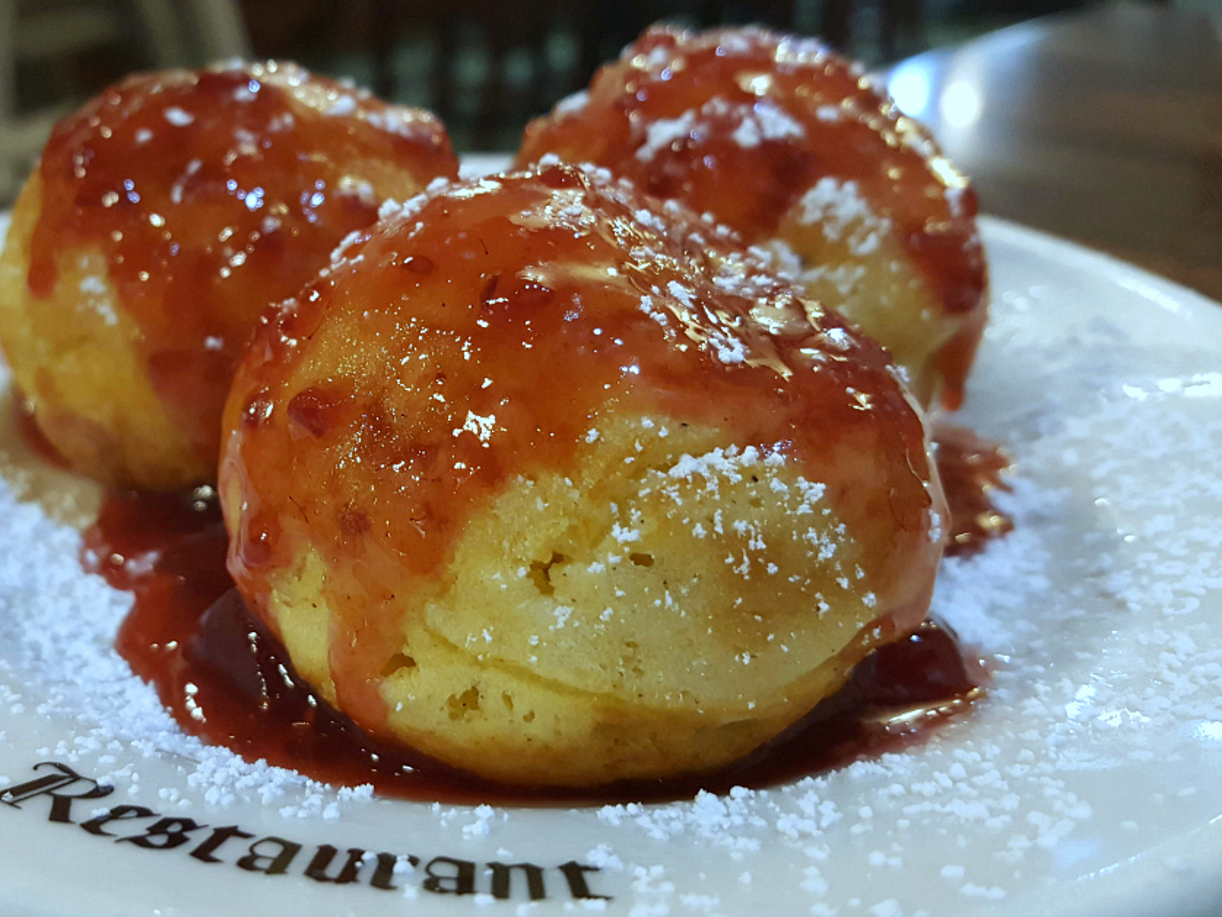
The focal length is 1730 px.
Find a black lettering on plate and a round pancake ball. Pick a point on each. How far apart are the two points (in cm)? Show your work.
Black lettering on plate: pixel (283, 850), depth ≈ 10.4 cm
Round pancake ball: pixel (571, 486), depth ≈ 11.4 cm
Difference in the image plane ≈ 2.8 cm
Depth difference = 11.4 - 10.4 = 1.0 cm
Total distance = sqrt(difference in the image plane^2 + depth difference^2) = sqrt(2.8^2 + 1.0^2) = 3.0 cm
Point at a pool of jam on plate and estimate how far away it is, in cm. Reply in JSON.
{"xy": [330, 748], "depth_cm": 12.2}
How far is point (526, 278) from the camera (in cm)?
11.9
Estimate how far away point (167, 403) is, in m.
0.156
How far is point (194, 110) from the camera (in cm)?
15.8
